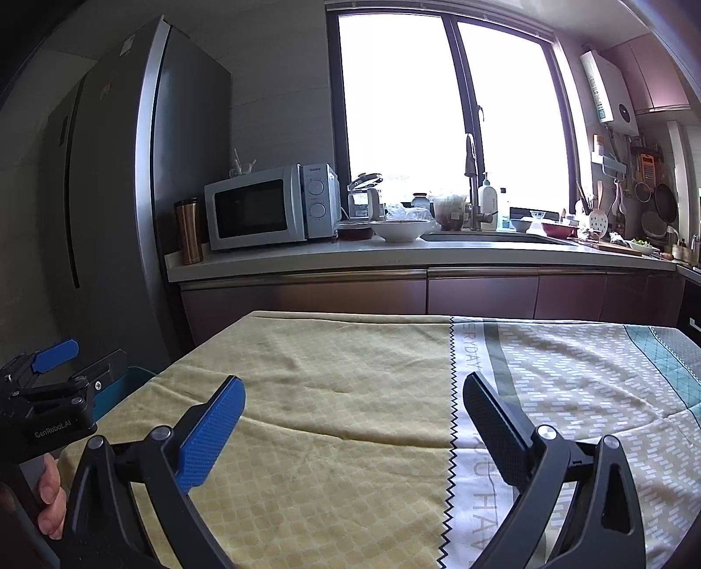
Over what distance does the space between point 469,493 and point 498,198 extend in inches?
48.48

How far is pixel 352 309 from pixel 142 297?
62.0cm

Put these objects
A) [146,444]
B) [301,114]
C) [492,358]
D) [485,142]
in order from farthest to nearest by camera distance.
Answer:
[485,142] → [301,114] → [492,358] → [146,444]

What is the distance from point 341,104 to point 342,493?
1.425 metres

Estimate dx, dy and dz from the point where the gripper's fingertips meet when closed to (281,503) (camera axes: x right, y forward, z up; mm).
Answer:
(-53, 21, -109)

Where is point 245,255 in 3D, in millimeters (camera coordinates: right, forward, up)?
(-306, 720, 136)

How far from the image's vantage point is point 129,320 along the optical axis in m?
0.645

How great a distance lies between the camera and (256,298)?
0.691 meters

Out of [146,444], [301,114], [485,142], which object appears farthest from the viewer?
[485,142]

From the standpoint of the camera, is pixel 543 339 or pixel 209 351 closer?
pixel 543 339

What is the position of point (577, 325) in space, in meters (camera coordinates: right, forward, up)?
(0.367, 0.325, -0.036)

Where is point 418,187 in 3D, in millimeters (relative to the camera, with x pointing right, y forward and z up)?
(308, 1161, 543)

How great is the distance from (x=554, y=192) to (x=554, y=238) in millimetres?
534

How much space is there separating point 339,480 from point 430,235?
0.939m

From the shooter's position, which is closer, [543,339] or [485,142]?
[543,339]

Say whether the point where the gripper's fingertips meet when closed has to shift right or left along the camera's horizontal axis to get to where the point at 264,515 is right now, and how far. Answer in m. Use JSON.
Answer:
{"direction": "left", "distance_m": 0.063}

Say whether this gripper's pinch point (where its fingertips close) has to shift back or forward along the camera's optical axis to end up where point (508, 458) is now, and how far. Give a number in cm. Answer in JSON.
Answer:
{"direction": "back", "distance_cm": 6.4}

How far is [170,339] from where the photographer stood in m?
0.698

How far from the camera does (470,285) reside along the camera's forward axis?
0.642 m

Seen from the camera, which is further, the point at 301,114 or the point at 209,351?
the point at 301,114

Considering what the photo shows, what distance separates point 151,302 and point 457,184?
1354 millimetres

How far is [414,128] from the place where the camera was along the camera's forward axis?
1095 mm

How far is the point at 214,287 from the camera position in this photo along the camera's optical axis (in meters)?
0.689

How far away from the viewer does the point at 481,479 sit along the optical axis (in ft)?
0.506

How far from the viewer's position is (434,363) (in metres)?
0.313

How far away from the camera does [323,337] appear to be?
1.321 ft

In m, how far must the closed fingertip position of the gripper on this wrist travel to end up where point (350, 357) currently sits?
0.215
